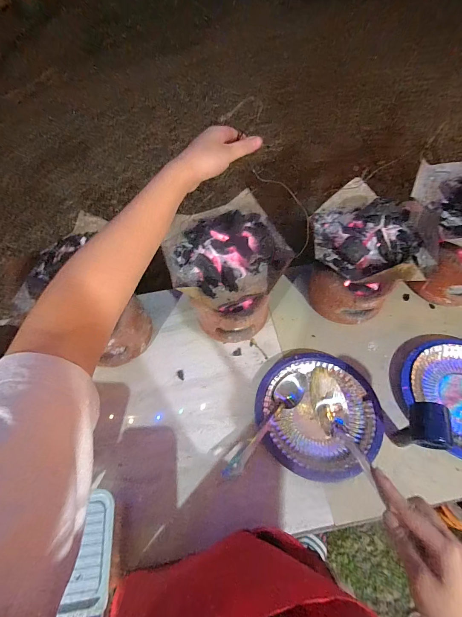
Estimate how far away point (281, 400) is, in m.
0.591
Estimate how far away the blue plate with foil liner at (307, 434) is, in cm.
63.1
